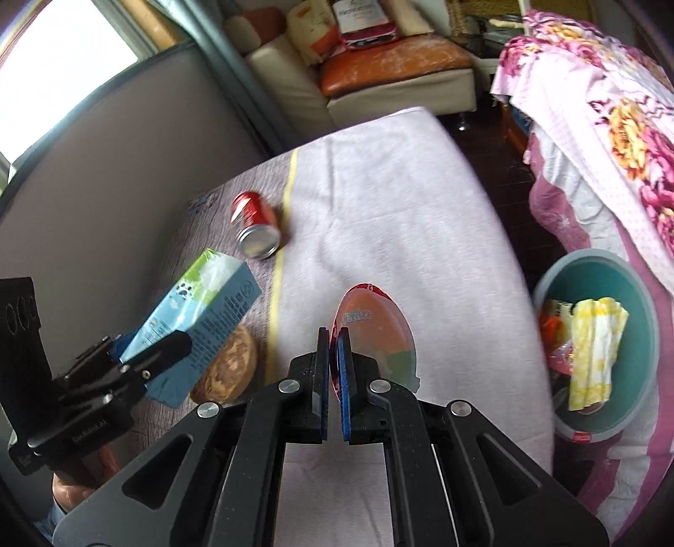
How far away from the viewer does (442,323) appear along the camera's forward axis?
0.685 feet

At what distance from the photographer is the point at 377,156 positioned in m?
0.345

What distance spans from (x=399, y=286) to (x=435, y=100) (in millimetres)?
992

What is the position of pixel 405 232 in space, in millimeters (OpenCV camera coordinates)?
(73, -44, 267)

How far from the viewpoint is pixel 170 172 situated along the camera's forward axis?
1.970 feet

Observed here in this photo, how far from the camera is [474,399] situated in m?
0.167

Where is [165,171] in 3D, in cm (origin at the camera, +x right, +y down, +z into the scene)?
(-48.8, -29.2, 58.2)

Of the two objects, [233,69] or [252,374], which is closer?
[252,374]

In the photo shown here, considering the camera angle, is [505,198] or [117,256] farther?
[505,198]

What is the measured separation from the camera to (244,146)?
38.42 inches

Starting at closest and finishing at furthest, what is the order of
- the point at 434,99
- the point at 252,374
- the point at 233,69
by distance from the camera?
1. the point at 252,374
2. the point at 233,69
3. the point at 434,99

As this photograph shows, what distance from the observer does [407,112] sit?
0.379 metres

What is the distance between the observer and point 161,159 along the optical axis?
1.841 feet

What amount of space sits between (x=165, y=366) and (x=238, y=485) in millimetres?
114

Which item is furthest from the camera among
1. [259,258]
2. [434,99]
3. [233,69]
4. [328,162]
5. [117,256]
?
[434,99]

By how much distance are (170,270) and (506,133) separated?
1073 millimetres

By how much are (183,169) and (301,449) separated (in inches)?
31.24

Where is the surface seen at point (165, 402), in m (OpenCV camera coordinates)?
(-0.113, 0.086, 0.127)

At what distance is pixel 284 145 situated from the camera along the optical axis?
1022 mm

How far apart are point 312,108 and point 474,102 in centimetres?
70.4

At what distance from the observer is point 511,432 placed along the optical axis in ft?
0.459

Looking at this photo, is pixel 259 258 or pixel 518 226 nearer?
pixel 259 258
